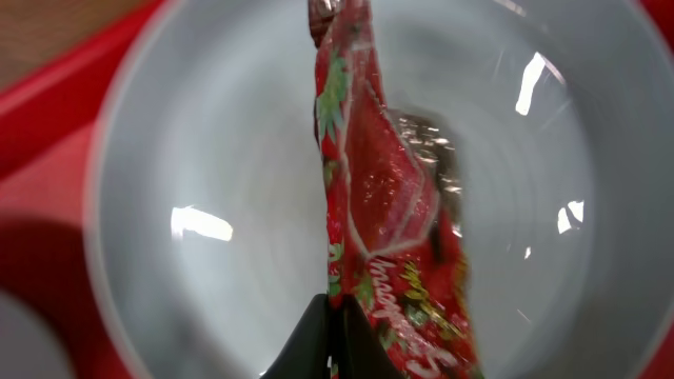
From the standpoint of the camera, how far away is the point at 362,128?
11.2 centimetres

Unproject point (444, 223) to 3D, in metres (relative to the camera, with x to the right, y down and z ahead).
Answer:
(0.038, 0.012, 0.123)

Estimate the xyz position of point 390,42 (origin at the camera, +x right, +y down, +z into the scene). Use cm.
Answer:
(1.8, -5.0, 11.5)

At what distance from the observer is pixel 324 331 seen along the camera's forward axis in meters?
0.072

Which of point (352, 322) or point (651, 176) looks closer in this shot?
point (352, 322)

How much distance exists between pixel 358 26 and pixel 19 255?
138 mm

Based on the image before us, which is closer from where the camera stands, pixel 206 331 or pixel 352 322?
pixel 352 322

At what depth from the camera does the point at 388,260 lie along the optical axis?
0.115m

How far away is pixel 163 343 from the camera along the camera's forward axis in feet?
0.394

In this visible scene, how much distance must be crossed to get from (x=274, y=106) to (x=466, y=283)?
9.4 centimetres

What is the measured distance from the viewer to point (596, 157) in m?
0.125

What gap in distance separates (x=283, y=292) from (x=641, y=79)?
0.494 ft

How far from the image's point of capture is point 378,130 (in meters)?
0.113

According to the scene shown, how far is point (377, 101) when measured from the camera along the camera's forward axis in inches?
4.51

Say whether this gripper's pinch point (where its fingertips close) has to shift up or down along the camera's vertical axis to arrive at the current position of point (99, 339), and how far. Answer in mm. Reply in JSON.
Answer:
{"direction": "down", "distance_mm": 19}

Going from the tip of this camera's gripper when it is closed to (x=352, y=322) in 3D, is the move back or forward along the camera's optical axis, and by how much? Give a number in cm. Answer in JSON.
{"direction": "back", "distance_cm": 2.1}

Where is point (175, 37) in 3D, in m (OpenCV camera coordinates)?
(-0.051, -0.048, 0.106)

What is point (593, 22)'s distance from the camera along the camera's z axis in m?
0.118

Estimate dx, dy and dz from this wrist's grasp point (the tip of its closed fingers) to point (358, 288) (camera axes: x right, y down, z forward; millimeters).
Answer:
(8, -2, 16)

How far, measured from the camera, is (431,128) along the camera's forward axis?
119mm

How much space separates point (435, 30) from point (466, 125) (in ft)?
0.112

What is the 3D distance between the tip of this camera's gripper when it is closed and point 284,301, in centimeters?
3.6

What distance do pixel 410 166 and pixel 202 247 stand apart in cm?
7.7

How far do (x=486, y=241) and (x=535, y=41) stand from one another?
73 mm

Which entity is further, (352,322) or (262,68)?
(262,68)
